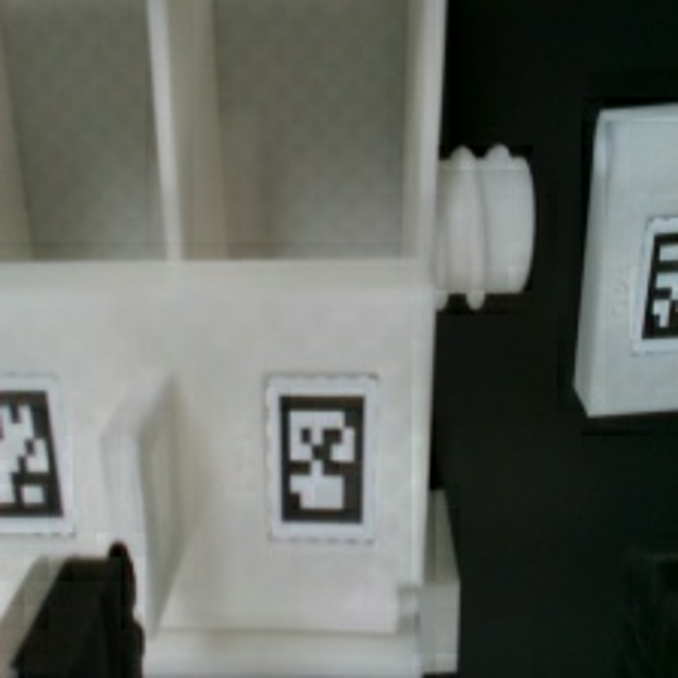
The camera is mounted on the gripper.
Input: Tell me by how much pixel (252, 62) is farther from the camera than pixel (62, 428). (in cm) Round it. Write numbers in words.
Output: Three centimetres.
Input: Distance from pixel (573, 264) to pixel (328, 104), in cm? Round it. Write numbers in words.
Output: Nine centimetres.
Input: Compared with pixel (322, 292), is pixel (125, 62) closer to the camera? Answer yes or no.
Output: No.
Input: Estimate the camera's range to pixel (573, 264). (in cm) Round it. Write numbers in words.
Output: Sixteen centimetres.
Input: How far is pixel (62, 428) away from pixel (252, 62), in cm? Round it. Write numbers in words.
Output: Eight centimetres.
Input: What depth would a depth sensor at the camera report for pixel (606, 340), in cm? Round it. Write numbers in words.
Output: Fifteen centimetres.
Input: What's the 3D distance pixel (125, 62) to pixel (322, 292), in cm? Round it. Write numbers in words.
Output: Nine centimetres.
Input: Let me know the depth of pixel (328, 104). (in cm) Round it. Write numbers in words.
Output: Fifteen centimetres.
